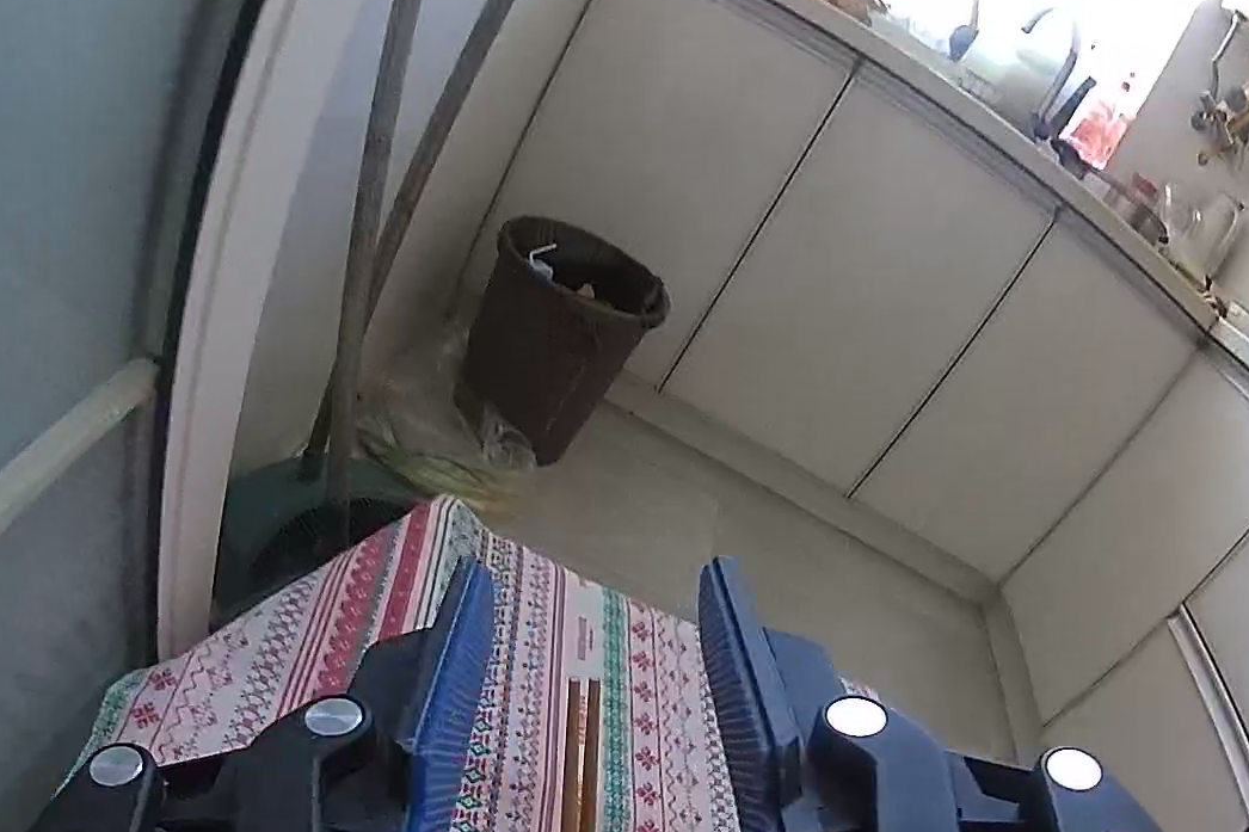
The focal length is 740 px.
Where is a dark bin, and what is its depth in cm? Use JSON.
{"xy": [547, 349], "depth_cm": 97.1}
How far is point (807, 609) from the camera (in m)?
1.14
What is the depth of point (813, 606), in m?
1.15
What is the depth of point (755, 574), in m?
1.15
